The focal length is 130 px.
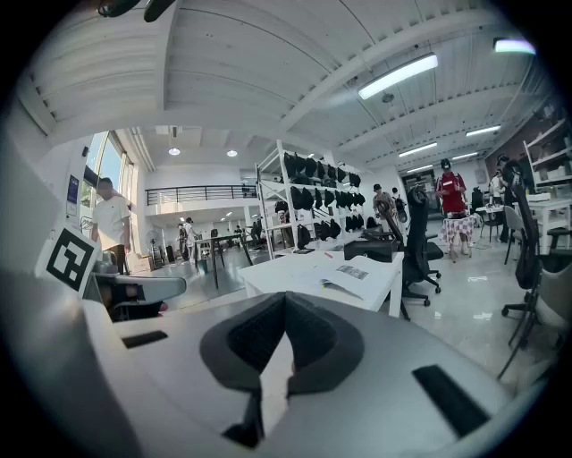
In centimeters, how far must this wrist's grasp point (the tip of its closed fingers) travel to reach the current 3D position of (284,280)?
49.4

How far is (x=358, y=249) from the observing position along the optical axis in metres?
0.600

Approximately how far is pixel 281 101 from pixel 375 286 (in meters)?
2.509

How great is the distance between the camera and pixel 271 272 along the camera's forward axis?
2.327 feet

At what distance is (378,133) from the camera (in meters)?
2.390

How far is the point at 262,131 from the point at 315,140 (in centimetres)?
136.9

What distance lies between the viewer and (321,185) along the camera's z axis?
2004 millimetres

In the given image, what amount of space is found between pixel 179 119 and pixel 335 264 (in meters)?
2.402

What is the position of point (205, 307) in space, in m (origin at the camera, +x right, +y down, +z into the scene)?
(-0.883, 0.899, 1.220)

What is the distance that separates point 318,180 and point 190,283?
276.3 cm

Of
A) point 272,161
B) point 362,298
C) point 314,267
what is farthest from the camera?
point 272,161

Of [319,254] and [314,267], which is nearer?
[314,267]

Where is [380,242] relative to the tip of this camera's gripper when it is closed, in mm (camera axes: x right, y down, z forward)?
(477, 32, 478)

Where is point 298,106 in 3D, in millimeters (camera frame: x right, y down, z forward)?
(199, -1869, 1708)

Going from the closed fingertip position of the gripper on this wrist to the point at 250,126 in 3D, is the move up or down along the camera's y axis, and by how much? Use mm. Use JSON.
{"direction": "up", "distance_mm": 1623}

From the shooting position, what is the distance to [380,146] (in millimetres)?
3133

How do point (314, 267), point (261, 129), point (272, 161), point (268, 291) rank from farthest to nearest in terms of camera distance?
1. point (261, 129)
2. point (272, 161)
3. point (314, 267)
4. point (268, 291)

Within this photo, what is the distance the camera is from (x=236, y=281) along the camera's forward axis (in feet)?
6.412

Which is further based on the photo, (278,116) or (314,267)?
(278,116)

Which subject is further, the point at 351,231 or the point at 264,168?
the point at 351,231

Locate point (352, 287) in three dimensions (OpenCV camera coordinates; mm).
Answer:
(194, 179, 345)

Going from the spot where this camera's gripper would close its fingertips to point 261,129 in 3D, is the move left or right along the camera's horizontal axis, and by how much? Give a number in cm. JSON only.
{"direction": "left", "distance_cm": 38.9}

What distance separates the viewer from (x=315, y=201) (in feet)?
5.194

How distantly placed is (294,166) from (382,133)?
2715 millimetres

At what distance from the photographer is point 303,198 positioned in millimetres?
1380

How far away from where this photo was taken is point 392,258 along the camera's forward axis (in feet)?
1.585

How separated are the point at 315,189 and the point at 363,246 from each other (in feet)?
3.759
